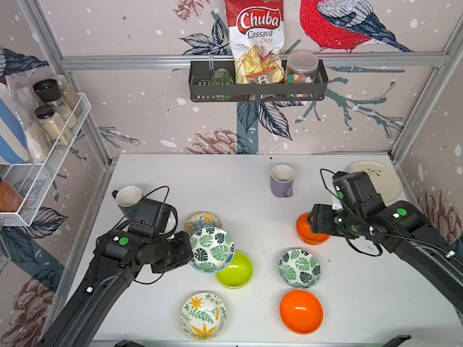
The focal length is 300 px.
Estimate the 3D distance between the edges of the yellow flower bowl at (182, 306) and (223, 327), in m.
0.121
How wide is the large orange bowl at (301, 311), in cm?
11.2
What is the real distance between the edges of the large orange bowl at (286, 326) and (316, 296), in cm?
11.2
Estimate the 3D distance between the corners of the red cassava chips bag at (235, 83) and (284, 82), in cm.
15.0
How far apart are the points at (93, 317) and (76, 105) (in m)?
0.645
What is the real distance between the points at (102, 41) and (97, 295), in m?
0.779
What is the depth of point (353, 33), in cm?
91.8
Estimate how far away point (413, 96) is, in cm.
110.2
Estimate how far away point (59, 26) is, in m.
0.896
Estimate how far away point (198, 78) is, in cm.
96.1
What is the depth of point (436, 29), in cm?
90.8
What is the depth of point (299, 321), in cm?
78.9
